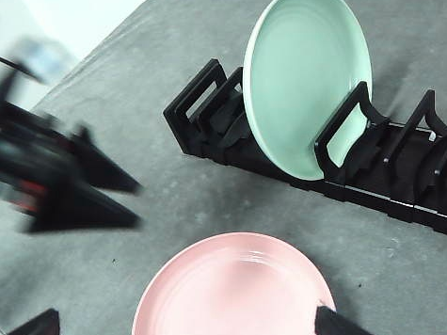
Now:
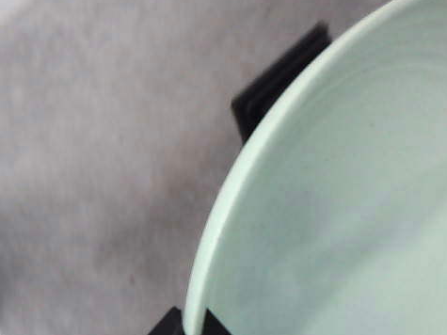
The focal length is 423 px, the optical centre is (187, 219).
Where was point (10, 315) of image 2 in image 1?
[17, 319]
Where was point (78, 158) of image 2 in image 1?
hidden
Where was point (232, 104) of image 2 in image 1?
[165, 114]
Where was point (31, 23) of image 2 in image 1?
hidden
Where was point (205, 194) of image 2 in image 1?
[162, 189]
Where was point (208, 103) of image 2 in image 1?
[156, 138]
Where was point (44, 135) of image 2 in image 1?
hidden
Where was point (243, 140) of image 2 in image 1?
[182, 147]
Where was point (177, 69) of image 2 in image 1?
[131, 127]
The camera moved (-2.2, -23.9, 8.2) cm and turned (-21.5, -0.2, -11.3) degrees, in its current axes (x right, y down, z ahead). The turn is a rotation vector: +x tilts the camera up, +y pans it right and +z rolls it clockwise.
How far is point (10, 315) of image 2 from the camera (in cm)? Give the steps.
Match in image 1: (17, 319)
Lens distortion: small
Without the rotation = (17, 319) rotated by (21.5, 0.2, 11.3) degrees = (19, 124)
Disparity in y = 124 - 315 = -191 px
Pixels from centre = 124 - 219 = -95 px
Depth = (focal length × move down - pixels from centre × move ahead) / disparity = (423 × (-23.9) - (-95) × 8.2) / (-191) = (-10109.7 - (-779)) / (-191) = -9330.7 / (-191) = 48.9 cm
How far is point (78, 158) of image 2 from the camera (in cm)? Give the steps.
Match in image 1: hidden, so can't triangulate
Depth by eye ≈ 53.4 cm
